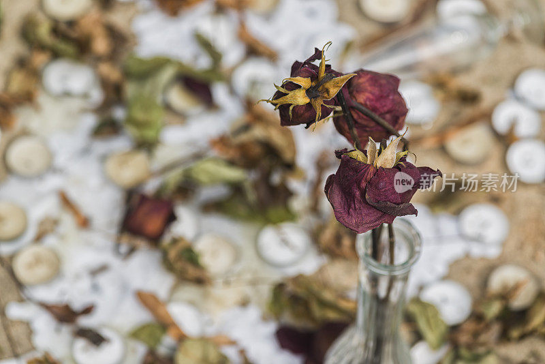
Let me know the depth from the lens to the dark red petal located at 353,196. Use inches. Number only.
14.0

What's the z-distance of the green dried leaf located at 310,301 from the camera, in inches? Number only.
22.3

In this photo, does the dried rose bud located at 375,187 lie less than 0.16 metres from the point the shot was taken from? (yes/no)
no

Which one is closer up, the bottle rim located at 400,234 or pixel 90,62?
bottle rim located at 400,234

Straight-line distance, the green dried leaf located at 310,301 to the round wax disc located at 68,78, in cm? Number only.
22.6

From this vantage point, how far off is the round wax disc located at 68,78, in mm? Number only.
653

